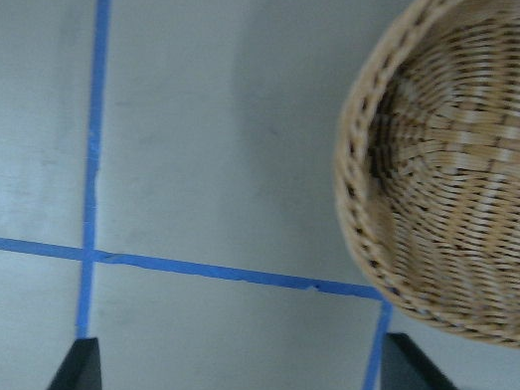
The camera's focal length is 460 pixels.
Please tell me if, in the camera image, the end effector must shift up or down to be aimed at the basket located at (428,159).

up

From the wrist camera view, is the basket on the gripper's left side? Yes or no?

no

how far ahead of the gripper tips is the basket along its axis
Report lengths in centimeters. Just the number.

17.2

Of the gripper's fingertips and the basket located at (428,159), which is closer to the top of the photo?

the basket located at (428,159)

